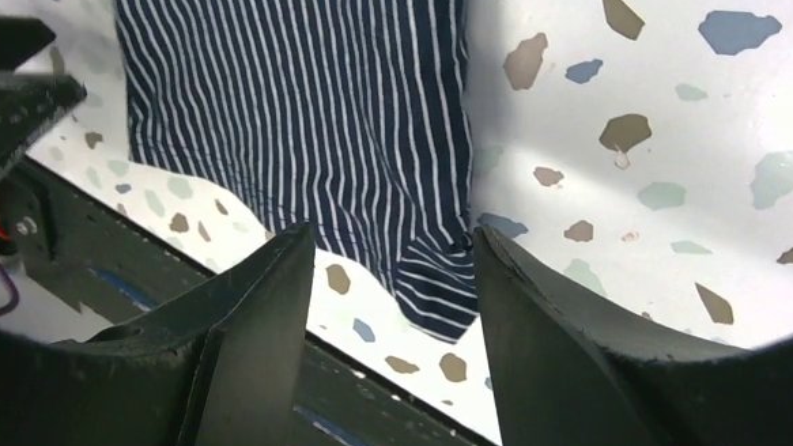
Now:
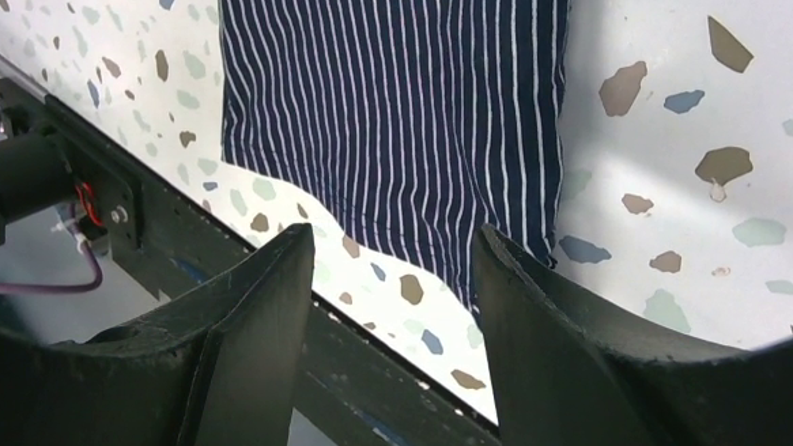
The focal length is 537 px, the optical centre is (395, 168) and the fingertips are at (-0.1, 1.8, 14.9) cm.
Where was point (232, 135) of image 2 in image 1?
[138, 133]
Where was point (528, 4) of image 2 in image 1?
out of view
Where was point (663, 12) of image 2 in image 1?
out of view
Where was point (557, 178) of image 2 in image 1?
[466, 156]
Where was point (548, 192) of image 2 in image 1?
[459, 170]
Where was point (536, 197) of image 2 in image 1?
[447, 176]
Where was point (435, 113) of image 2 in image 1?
[344, 96]
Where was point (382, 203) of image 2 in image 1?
[299, 193]
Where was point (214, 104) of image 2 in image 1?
[117, 100]
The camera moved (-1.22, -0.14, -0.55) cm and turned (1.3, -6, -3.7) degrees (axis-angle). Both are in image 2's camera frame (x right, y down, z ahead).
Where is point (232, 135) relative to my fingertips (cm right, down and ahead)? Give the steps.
In image 1: (138, 133)
Lens distortion: small
Without the rotation = (138, 133) rotated by (-1.3, 6, 3.7) degrees = (207, 132)
Parallax in x = 207 - 232 = -25 px
Pixels from centre = 207 - 395 = -188 px
Depth = (focal length · move right - pixels from centre · move ahead) / parallax = (537 · (-1.22) - (-188) · (-0.55)) / (-25) = (-655.14 - 103.4) / (-25) = -758.54 / (-25) = 30.3 cm
Right of the camera = (x - centre x) · depth / focal length = (232 - 395) · 30.3 / 537 = -9.2 cm
Down from the camera = (y - centre y) · depth / focal length = (135 - 168) · 30.3 / 537 = -1.9 cm
Offset = (right, down, depth) - fingertips = (-9.2, -1.9, 30.3) - (-0.1, 1.8, 14.9) = (-9.1, -3.7, 15.4) cm
If I closed now, would that point be between the fingertips? no
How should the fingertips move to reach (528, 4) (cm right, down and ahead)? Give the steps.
In image 1: out of view, so can't triangulate
Estimated depth ≈ 17.9 cm
Right of the camera = (x - centre x) · depth / focal length = (528 - 395) · 17.9 / 537 = 4.4 cm
Down from the camera = (y - centre y) · depth / focal length = (4 - 168) · 17.9 / 537 = -5.5 cm
Offset = (right, down, depth) - fingertips = (4.4, -5.5, 17.9) - (-0.1, 1.8, 14.9) = (4.5, -7.3, 3.0) cm
If I closed now, would that point be between the fingertips? no
